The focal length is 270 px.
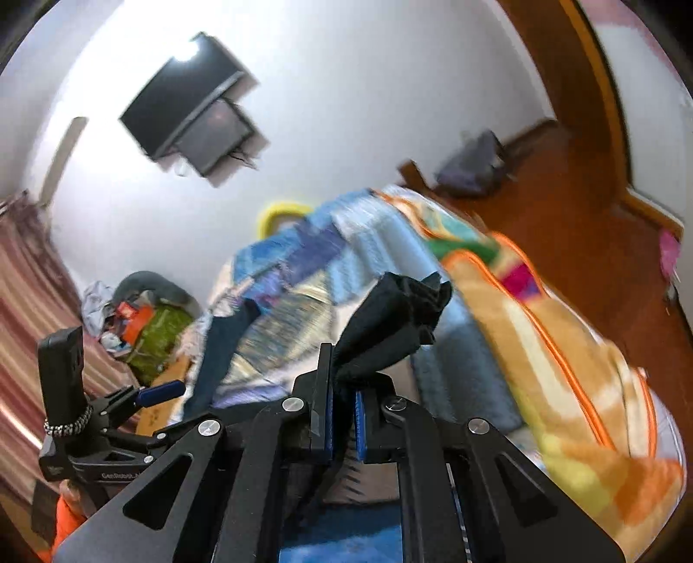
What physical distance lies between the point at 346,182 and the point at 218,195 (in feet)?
2.586

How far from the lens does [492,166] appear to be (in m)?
1.232

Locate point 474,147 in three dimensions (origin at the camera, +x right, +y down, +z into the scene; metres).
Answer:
(0.774, -0.803, 1.246)

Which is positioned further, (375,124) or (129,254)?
(129,254)

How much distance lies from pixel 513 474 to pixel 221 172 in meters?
1.694

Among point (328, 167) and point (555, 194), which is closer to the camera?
point (555, 194)

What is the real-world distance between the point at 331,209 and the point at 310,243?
113 millimetres

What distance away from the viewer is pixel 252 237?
64.28 inches

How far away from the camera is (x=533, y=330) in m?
0.242

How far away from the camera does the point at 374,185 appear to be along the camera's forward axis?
1.562m

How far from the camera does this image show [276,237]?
3.046 ft

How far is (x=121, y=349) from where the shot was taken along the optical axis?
52.22 inches

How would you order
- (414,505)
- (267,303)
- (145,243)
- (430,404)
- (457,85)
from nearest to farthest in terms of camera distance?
(414,505)
(430,404)
(267,303)
(457,85)
(145,243)

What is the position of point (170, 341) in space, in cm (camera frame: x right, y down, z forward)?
(-111.4, 36.0, 149.0)

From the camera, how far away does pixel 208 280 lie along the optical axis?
174.8 cm

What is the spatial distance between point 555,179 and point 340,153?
1277 millimetres

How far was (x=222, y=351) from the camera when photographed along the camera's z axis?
0.674 metres
